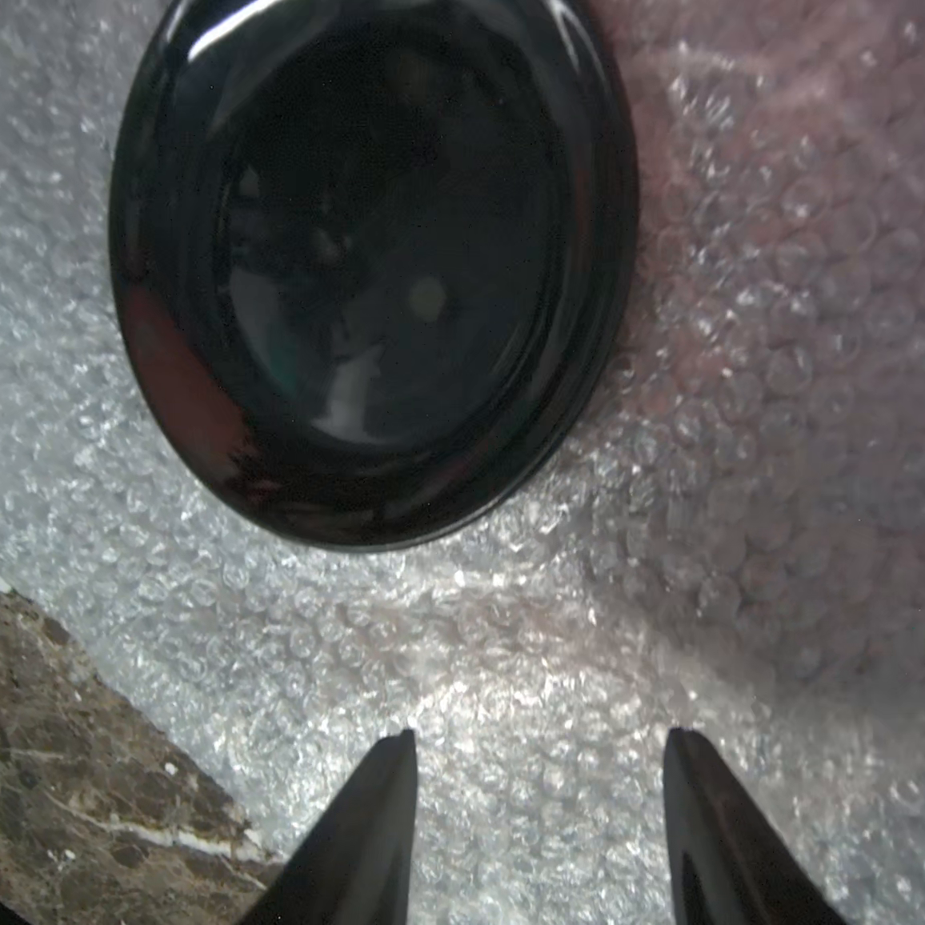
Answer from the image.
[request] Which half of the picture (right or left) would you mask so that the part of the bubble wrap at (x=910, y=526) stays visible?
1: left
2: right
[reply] 1
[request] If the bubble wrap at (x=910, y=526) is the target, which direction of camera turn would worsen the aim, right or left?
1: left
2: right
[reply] 1
